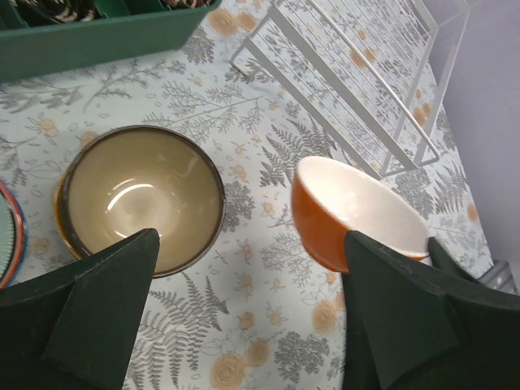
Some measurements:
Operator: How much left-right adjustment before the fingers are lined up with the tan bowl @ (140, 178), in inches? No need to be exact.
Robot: left: 4
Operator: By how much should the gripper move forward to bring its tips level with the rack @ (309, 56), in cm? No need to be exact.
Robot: 25
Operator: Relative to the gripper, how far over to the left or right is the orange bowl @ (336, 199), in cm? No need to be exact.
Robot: right: 7
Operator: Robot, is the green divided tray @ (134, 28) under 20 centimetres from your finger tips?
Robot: no
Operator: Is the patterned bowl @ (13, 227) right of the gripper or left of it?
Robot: left
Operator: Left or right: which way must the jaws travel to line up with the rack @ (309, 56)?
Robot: right
